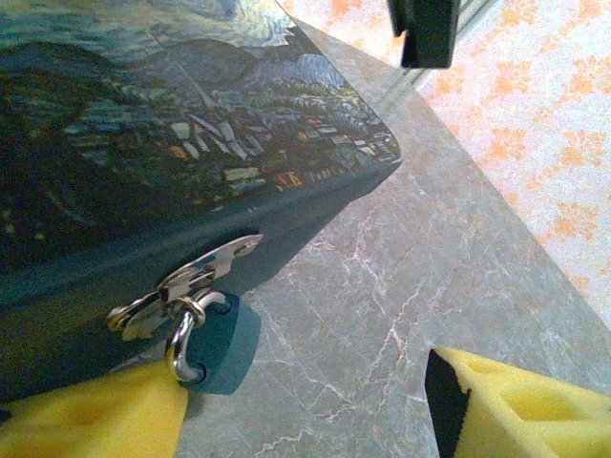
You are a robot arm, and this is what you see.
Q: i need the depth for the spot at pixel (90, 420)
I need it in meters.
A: 0.072 meters
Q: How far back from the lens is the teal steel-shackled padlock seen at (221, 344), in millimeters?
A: 93 millimeters
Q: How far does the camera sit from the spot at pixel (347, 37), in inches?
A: 20.5 inches
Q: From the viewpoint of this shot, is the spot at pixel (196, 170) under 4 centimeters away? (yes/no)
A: no
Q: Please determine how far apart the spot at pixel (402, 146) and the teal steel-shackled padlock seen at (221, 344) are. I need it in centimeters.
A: 31.6 centimeters
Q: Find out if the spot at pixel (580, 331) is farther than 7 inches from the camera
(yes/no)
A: yes
